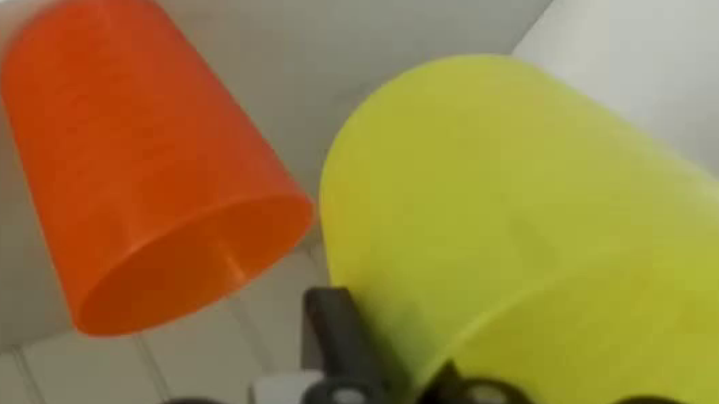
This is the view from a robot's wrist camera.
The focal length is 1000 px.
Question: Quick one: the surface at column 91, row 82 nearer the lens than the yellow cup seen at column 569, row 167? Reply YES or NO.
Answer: NO

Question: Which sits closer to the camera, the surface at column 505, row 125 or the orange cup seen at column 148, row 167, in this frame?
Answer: the surface at column 505, row 125

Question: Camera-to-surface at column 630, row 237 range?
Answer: 147 millimetres

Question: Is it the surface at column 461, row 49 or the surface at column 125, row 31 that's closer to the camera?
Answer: the surface at column 125, row 31

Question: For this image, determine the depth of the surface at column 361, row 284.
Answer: 168 millimetres

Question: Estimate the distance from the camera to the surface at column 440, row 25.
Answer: 424 millimetres

